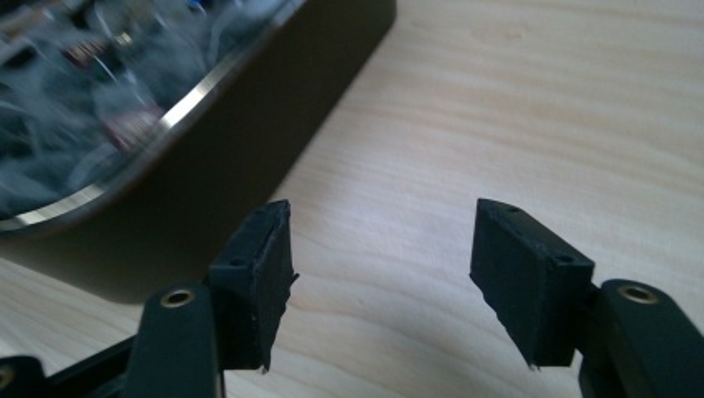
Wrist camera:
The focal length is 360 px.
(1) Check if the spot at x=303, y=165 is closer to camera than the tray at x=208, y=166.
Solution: no
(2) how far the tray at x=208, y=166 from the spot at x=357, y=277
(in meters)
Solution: 0.070 m
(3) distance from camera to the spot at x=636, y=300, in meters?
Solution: 0.062 m
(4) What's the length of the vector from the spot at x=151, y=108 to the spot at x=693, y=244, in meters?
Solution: 0.207 m
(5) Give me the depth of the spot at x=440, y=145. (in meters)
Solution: 0.175 m
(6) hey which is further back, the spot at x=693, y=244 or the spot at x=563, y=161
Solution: the spot at x=563, y=161
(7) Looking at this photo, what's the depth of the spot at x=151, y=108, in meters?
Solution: 0.129 m
